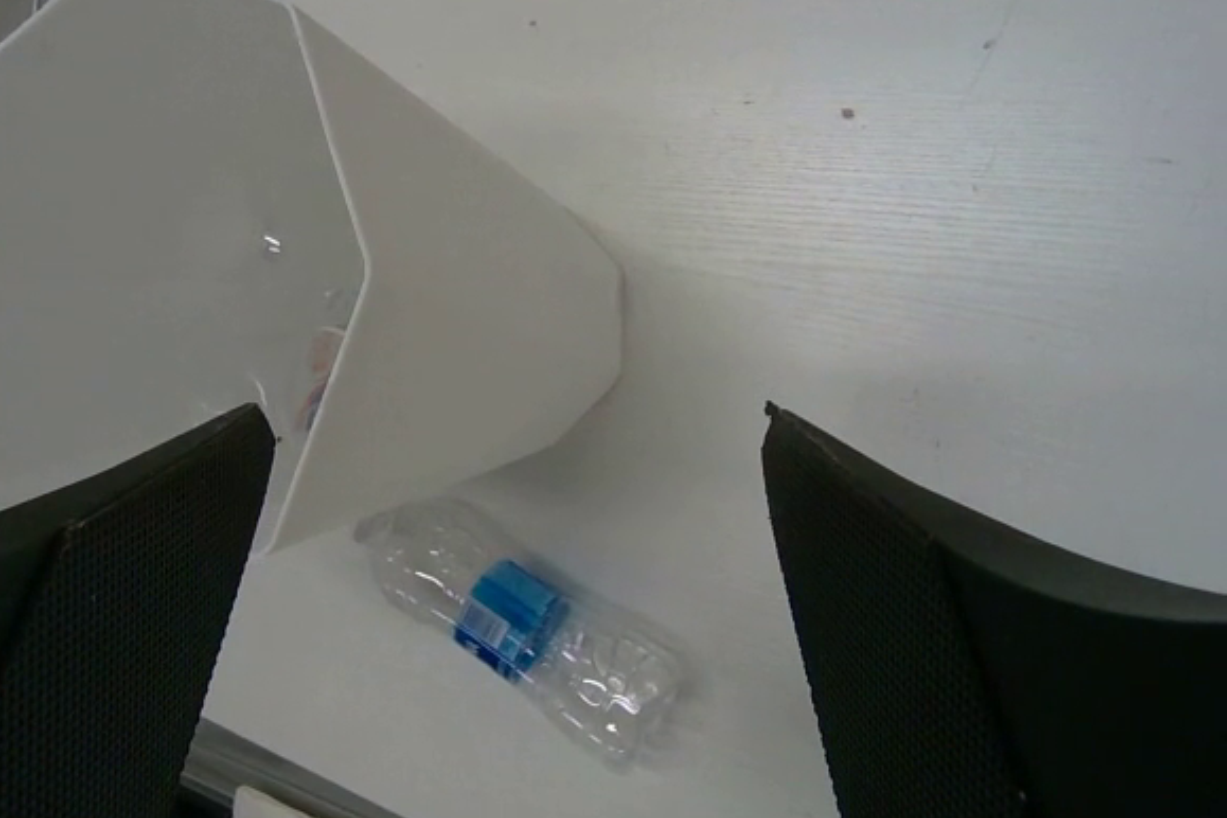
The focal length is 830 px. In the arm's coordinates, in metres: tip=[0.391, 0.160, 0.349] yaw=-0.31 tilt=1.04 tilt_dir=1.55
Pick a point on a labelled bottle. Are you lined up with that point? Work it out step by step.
Labelled bottle: pixel (528, 632)
Where the gripper would land if it went straight down: (811, 415)
Offset right in the image ≈ -0.143 m
Offset up in the image ≈ -0.118 m
Image right, in the arm's axes = (cos(yaw), sin(yaw)) = (cos(-0.31), sin(-0.31)) = (0.952, -0.305)
Image up, in the arm's axes = (-sin(yaw), cos(yaw)) = (0.305, 0.952)
Move = offset right * image right + offset up * image up = -0.143 * (0.952, -0.305) + (-0.118) * (0.305, 0.952) = (-0.172, -0.069) m
Goal = tip + move = (0.391, 0.160) + (-0.172, -0.069) = (0.219, 0.091) m
Length of the move = sqrt((-0.172)^2 + (-0.069)^2) = 0.185 m
Lined up (within 0.02 m)? 0.185 >= 0.02, so no
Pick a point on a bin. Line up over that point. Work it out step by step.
Bin: pixel (443, 240)
Where the gripper would land if it went straight down: (811, 415)
Offset right in the image ≈ -0.077 m
Offset up in the image ≈ 0.058 m
Image right, in the arm's axes = (cos(yaw), sin(yaw)) = (cos(-0.31), sin(-0.31)) = (0.952, -0.305)
Image up, in the arm's axes = (-sin(yaw), cos(yaw)) = (0.305, 0.952)
Move = offset right * image right + offset up * image up = -0.077 * (0.952, -0.305) + 0.058 * (0.305, 0.952) = (-0.056, 0.079) m
Goal = tip + move = (0.391, 0.160) + (-0.056, 0.079) = (0.335, 0.239) m
Length of the move = sqrt((-0.056)^2 + 0.079^2) = 0.097 m
Already lined up (within 0.02 m)? 0.097 >= 0.02, so no
